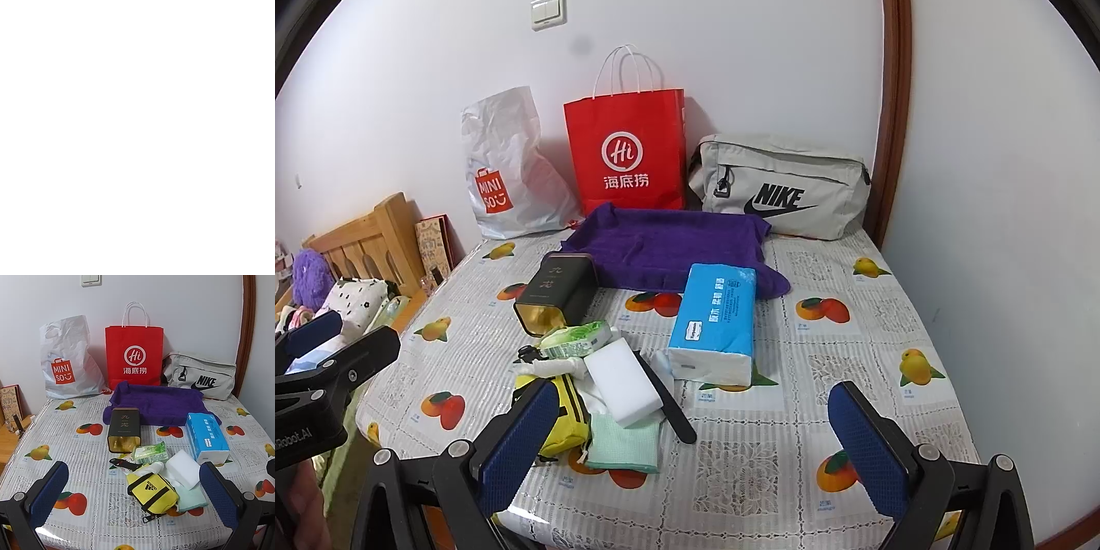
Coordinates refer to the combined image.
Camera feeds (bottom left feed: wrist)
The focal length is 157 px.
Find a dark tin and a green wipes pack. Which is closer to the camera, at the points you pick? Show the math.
Dark tin: at (124, 431), depth ≈ 37.5 cm
Green wipes pack: at (150, 452), depth ≈ 33.7 cm
Compare the depths: 33.7 < 37.5
Answer: green wipes pack
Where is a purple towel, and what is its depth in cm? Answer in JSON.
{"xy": [157, 404], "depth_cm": 58.8}
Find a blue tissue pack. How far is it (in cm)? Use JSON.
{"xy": [207, 436], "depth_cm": 37.1}
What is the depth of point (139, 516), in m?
0.265
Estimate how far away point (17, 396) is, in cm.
71.4
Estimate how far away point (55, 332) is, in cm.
42.3
